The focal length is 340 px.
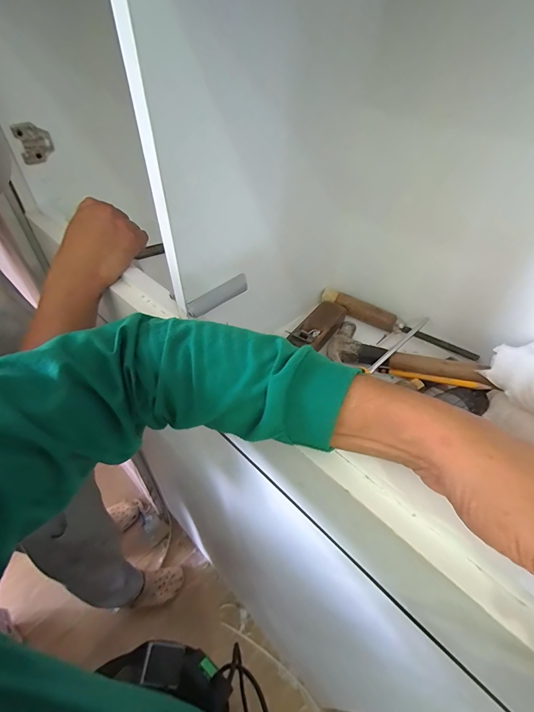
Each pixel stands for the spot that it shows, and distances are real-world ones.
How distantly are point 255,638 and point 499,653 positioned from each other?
1.206 metres

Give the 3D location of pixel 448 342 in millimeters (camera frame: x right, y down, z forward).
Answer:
(244, -18, 460)

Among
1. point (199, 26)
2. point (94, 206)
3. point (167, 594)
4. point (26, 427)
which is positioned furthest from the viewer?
point (167, 594)

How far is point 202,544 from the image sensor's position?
131.8 cm

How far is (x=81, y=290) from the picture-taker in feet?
1.320

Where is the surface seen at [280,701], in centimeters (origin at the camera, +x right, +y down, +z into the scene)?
(4.0, 106.9, 105.9)

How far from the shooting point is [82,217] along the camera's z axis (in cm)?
39.9

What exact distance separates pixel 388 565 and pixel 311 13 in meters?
0.453

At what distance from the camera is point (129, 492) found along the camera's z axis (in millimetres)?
1440

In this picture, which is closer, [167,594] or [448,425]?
[448,425]

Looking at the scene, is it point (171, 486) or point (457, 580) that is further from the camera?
point (171, 486)

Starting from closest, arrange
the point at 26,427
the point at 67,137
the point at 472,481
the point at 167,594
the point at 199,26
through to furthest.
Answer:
the point at 472,481, the point at 26,427, the point at 199,26, the point at 67,137, the point at 167,594

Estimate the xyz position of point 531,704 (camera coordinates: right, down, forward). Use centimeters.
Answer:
(18.1, 23.9, 23.5)

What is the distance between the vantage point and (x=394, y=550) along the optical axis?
9.97 inches

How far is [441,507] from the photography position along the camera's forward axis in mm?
247

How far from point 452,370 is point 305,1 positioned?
1.220 ft

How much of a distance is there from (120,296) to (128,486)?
4.134ft

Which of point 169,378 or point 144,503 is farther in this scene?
point 144,503

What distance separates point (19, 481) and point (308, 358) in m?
0.197

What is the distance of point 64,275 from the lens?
381 millimetres

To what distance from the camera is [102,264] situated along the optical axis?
0.402 metres

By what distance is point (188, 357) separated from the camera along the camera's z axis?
0.836ft

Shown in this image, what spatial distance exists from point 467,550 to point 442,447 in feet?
0.310
